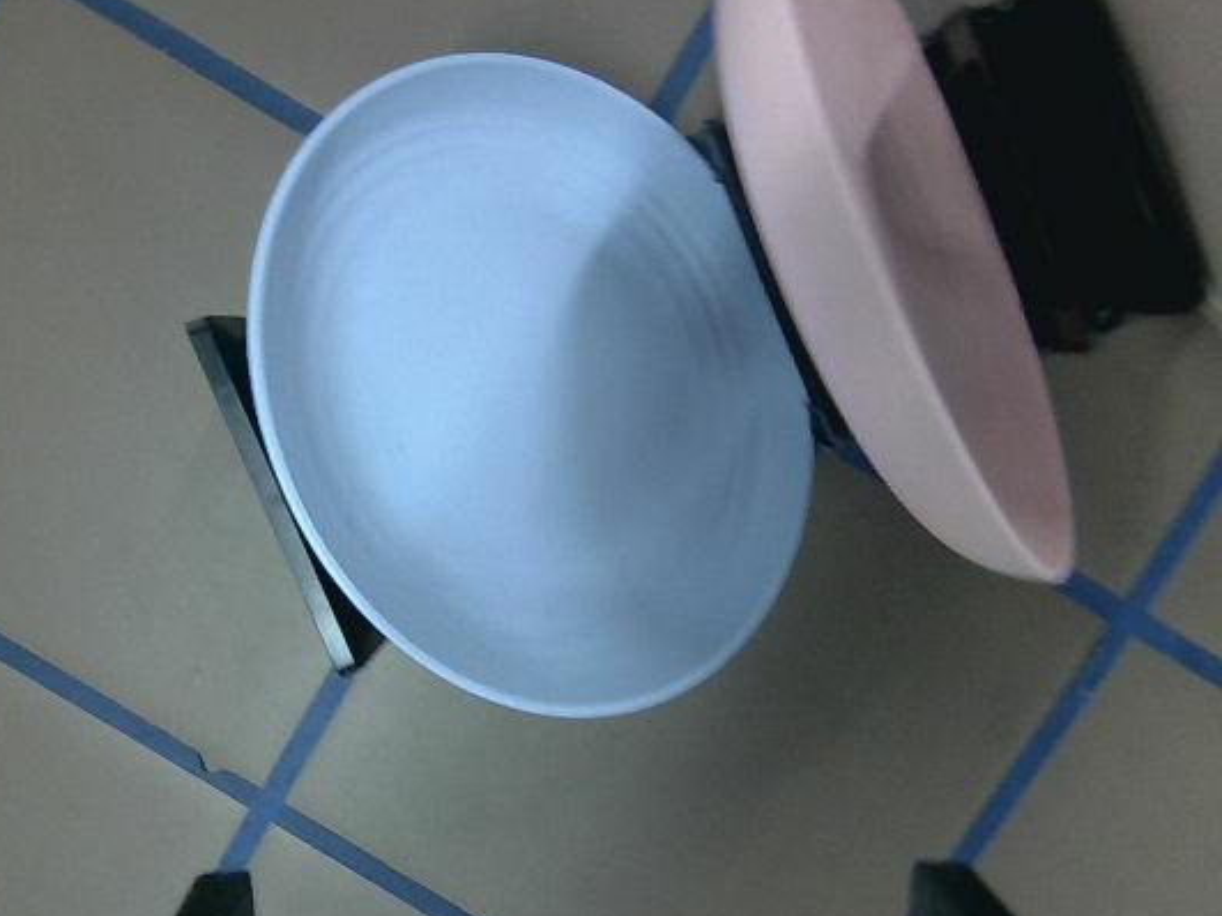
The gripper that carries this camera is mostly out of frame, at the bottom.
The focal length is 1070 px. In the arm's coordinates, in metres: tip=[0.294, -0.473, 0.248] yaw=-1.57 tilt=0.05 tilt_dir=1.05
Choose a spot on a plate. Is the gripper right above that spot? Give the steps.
Plate: pixel (535, 410)
Going straight down, the gripper lands at: (562, 647)
Error right in the image: about -0.008 m
Error up in the image: about 0.073 m
Image right, in the arm's axes = (cos(yaw), sin(yaw)) = (cos(-1.57), sin(-1.57)) = (0.001, -1.000)
Image up, in the arm's axes = (-sin(yaw), cos(yaw)) = (1.000, 0.001)
Move = error right * image right + error up * image up = -0.008 * (0.001, -1.000) + 0.073 * (1.000, 0.001) = (0.073, 0.008) m
New position = tip + move = (0.294, -0.473) + (0.073, 0.008) = (0.367, -0.465) m
Distance to move = sqrt(0.073^2 + 0.008^2) = 0.073 m
Lined up (within 0.02 m)? 0.073 >= 0.02, so no
